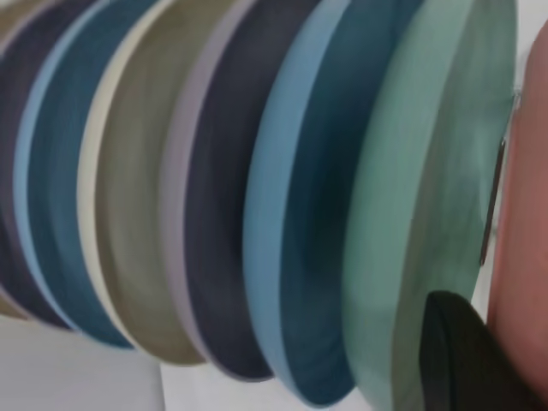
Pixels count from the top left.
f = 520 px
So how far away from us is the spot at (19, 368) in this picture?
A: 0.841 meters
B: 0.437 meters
B

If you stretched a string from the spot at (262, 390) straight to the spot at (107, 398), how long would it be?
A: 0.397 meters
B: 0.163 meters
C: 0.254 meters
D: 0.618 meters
B

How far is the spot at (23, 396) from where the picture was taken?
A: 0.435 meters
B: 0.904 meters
A

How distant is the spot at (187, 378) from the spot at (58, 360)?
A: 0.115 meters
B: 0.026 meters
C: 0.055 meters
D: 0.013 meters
A

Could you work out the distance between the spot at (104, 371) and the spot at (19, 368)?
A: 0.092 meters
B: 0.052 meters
A

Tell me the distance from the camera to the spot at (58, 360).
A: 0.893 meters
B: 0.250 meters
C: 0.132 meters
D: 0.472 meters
D

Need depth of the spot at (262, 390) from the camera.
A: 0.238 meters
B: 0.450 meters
B

